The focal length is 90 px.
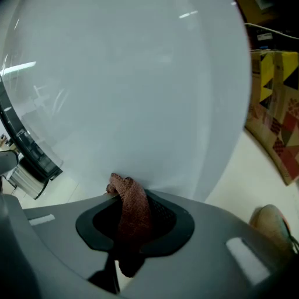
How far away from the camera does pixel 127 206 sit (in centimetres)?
6.9

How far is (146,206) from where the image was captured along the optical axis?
0.07 meters

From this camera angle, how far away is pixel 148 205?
0.257 feet

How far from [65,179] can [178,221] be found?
63.4cm

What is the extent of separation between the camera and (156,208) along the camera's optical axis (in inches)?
2.83

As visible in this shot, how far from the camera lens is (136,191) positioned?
0.256 ft

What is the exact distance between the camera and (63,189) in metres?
0.33

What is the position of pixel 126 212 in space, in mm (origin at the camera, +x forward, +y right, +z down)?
(67, -18, 57)

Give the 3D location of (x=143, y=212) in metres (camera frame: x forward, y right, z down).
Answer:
(0.069, -0.004, 0.057)

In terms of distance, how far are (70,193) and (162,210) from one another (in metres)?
0.49

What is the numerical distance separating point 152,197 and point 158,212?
0.01 m

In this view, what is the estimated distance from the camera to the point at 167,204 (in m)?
0.07

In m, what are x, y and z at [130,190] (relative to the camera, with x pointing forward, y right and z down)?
(0.078, -0.017, 0.039)

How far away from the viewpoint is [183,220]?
0.156ft

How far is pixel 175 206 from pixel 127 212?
0.04 metres

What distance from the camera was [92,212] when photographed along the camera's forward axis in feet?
0.15
